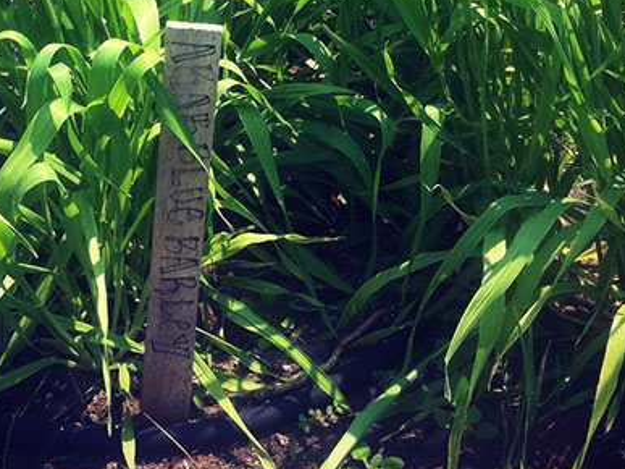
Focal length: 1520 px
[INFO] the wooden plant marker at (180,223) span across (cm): 3.2
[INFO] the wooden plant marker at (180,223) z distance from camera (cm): 106.6
